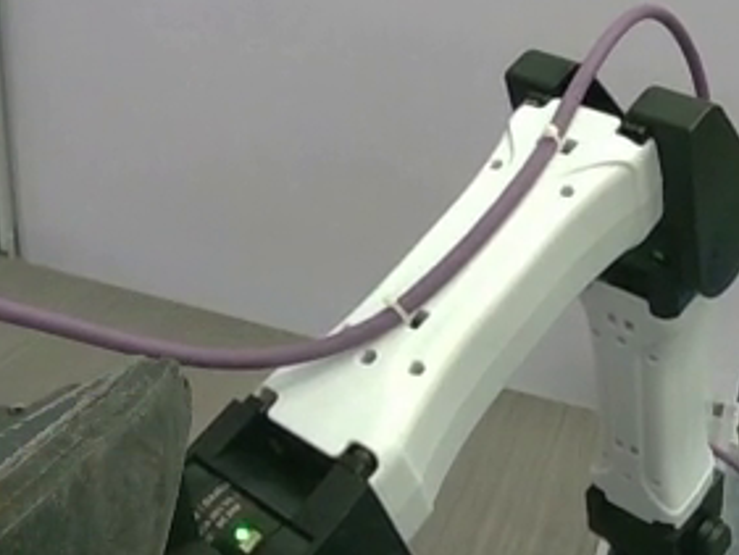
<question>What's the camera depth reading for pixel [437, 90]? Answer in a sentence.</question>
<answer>The depth of pixel [437, 90] is 0.930 metres.</answer>
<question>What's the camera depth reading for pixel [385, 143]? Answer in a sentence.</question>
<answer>The depth of pixel [385, 143] is 0.972 metres.</answer>
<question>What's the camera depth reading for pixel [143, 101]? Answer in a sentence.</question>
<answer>The depth of pixel [143, 101] is 1.058 metres.</answer>
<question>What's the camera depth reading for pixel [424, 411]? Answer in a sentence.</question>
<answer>The depth of pixel [424, 411] is 0.348 metres.</answer>
